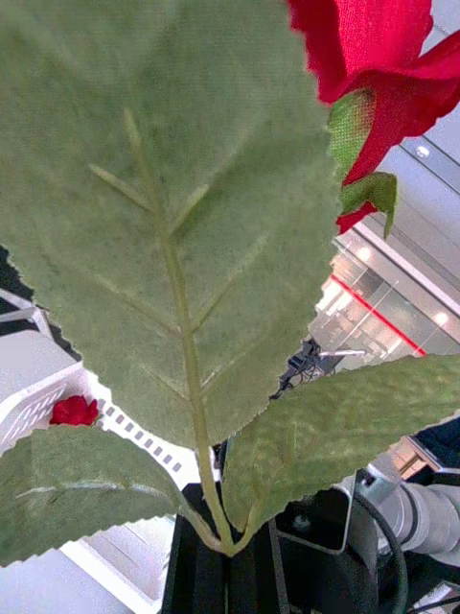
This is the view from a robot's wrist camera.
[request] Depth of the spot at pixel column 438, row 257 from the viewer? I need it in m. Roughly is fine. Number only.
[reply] 4.2
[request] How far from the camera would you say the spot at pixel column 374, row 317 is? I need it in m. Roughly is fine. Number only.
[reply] 5.5
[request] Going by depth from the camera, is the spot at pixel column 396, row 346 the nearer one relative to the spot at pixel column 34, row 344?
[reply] no
